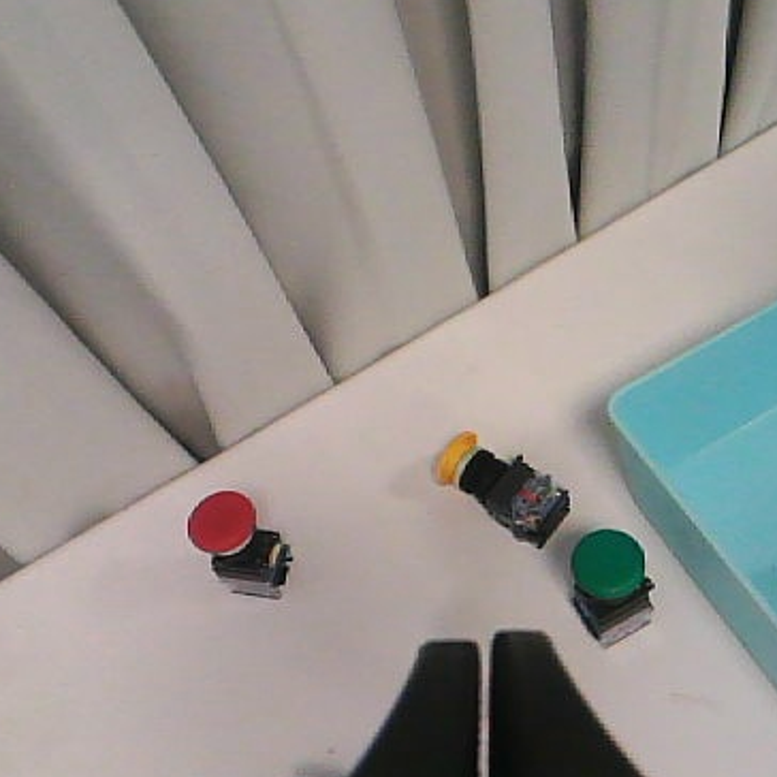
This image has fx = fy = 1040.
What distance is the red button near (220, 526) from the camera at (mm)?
576 millimetres
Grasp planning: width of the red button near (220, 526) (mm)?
37 millimetres
